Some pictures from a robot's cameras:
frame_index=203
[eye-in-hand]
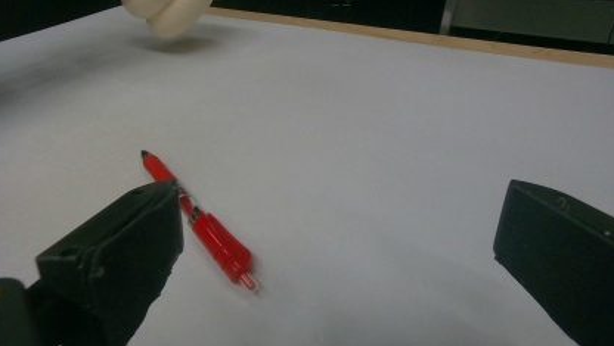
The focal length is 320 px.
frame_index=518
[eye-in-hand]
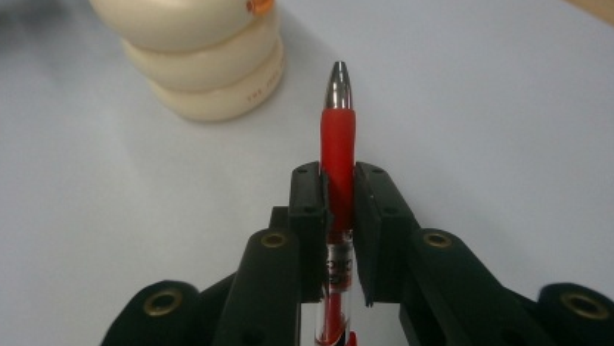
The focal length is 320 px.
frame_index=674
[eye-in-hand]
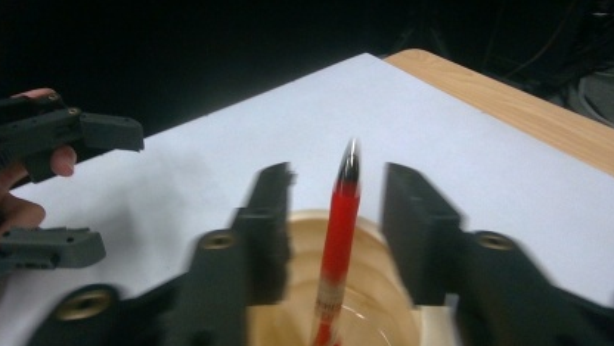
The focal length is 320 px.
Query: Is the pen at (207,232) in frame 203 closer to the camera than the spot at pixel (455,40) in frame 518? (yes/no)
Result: Yes.
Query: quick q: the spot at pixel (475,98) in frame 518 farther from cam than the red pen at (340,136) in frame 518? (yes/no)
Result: Yes.
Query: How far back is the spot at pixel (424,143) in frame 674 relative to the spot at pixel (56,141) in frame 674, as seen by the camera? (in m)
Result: 0.099
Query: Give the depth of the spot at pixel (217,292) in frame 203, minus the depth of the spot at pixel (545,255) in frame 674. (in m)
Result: -0.063
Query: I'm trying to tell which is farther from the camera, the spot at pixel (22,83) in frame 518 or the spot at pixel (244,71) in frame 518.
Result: spot at pixel (22,83) in frame 518
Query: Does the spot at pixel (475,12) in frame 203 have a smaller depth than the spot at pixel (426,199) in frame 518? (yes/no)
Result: No.
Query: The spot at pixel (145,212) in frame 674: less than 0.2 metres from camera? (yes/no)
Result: No.
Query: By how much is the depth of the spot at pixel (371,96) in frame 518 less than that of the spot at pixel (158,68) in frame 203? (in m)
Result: 0.129
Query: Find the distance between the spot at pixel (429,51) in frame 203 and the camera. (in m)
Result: 0.364
